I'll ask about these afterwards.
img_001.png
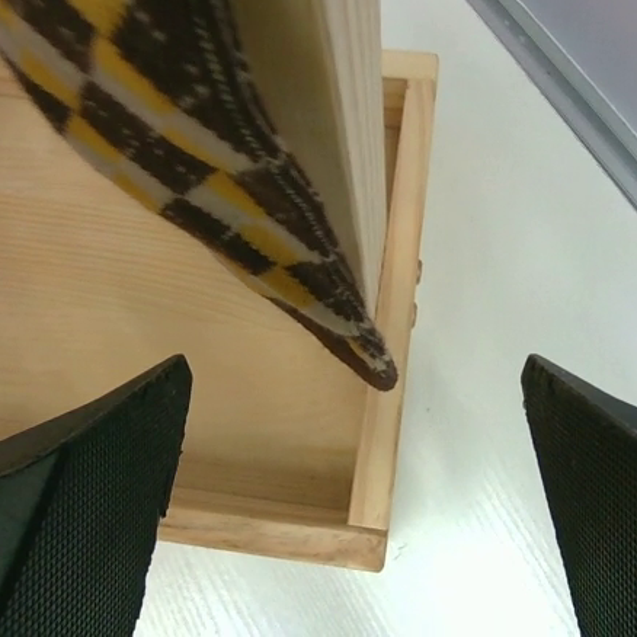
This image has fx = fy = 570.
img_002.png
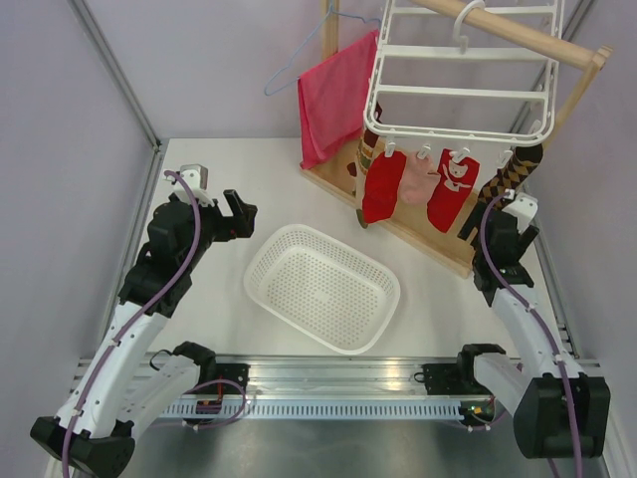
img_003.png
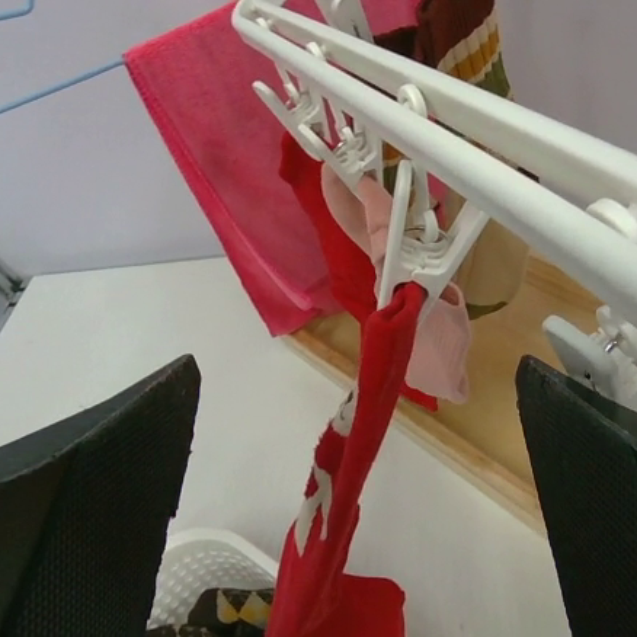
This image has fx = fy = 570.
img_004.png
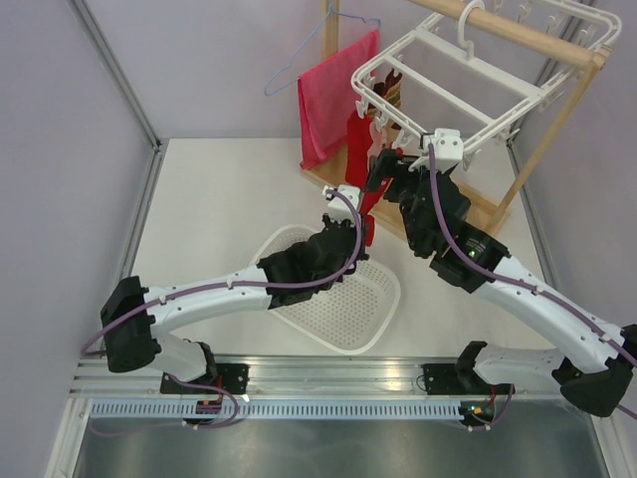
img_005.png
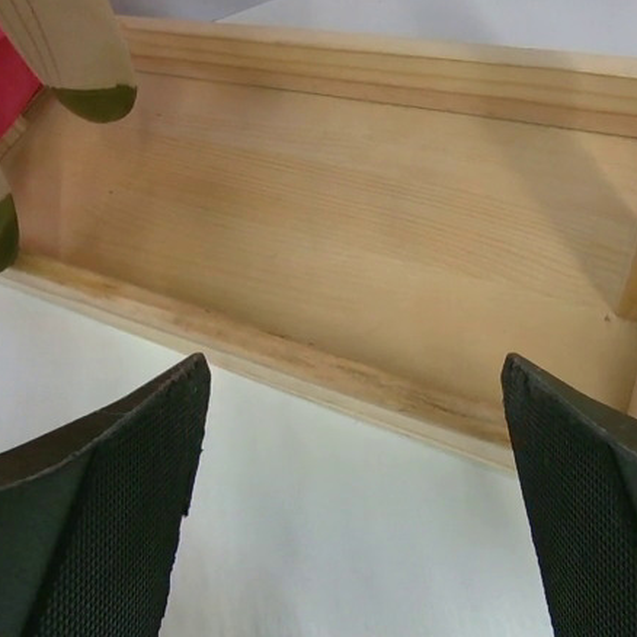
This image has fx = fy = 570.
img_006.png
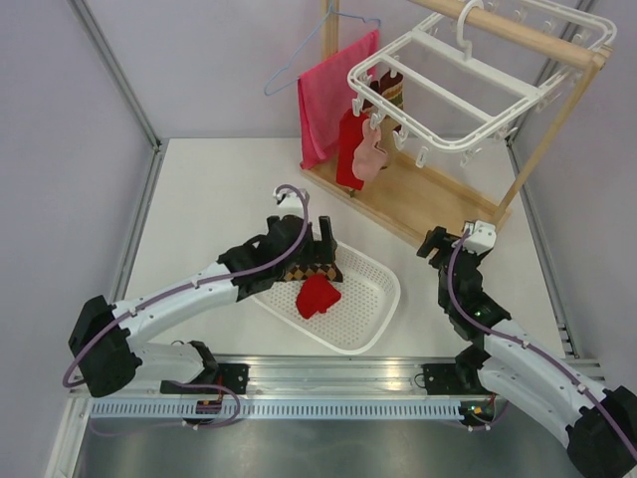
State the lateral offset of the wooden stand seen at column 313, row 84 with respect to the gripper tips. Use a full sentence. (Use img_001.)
Lining my fingers up with the wooden stand seen at column 313, row 84 takes a sideways move of 0.5 cm left.

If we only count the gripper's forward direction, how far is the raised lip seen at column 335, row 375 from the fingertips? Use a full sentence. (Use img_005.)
Depth-wise, along the approach, the raised lip seen at column 335, row 375 lies in front of the fingers by 5.9 cm.

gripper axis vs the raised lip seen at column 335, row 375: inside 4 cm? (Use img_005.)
No

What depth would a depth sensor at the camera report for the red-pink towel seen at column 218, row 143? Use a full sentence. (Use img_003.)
In camera coordinates, the red-pink towel seen at column 218, row 143 has a depth of 42.5 cm.

